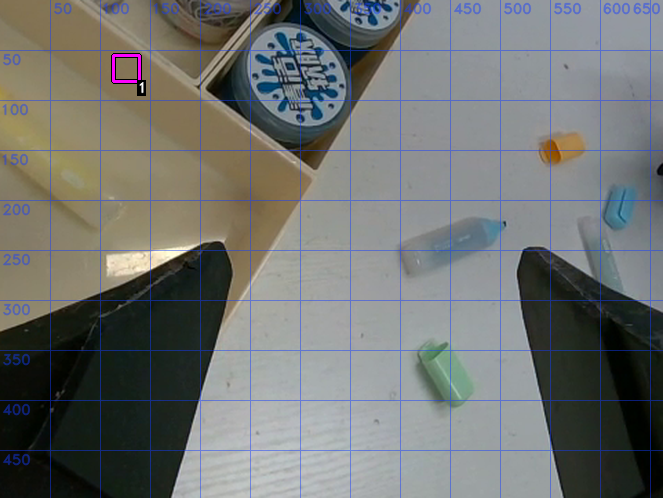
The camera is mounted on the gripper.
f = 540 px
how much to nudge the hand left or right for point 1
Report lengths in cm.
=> 13 cm to the left to line up with point 1.
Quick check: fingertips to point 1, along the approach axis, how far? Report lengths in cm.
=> 14 cm more.
